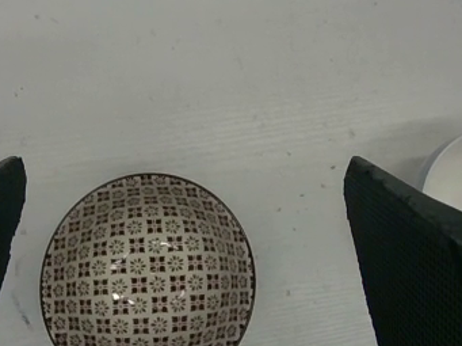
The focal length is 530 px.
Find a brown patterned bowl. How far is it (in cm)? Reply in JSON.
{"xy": [149, 280], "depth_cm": 33.2}
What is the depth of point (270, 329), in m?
0.353
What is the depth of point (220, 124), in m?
0.381
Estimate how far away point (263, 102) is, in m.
0.387
